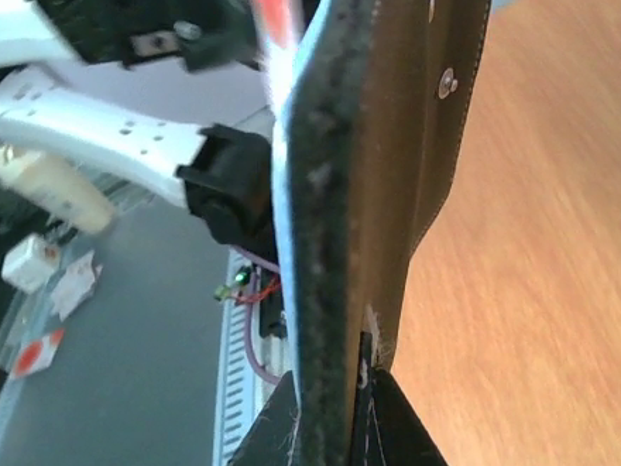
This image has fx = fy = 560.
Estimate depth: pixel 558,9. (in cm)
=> 57.5 cm
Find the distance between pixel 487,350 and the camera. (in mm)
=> 393 mm
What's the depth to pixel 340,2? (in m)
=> 0.067 m
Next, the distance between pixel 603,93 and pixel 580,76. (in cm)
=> 3.6 cm
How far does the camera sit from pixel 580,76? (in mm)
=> 496 mm
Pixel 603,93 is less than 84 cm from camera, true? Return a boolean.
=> True
